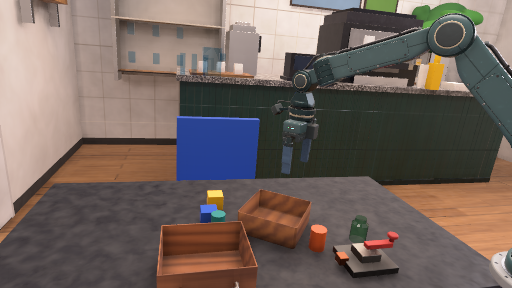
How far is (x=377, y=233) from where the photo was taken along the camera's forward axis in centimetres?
97.4

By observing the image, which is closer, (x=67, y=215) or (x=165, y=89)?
(x=67, y=215)

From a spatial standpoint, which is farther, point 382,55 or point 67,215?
point 67,215

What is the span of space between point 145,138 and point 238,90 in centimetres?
189.1

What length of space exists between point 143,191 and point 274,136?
6.207 ft

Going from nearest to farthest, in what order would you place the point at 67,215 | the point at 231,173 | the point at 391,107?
the point at 67,215 < the point at 231,173 < the point at 391,107

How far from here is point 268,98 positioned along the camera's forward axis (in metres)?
2.79

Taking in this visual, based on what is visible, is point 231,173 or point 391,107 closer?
point 231,173

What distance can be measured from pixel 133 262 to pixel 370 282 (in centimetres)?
57.9

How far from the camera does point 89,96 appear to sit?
3.74m

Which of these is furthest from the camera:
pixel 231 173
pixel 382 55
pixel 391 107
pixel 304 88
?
pixel 391 107

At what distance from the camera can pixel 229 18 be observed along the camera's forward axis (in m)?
3.85

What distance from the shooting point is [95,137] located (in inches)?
153.34

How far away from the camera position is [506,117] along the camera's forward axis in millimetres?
541

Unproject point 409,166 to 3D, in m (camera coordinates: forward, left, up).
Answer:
(3.380, -1.669, -0.245)

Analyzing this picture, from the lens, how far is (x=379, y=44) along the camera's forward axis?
644 millimetres

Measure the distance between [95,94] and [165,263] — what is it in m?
3.56

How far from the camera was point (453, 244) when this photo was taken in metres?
0.95

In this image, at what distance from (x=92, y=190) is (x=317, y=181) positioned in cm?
87.8

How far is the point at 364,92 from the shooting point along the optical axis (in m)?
2.99

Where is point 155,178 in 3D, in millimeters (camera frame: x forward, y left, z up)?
(3072, 993, -341)

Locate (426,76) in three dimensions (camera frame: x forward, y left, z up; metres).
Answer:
(3.076, -1.687, 0.668)

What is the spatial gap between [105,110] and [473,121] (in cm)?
425.7
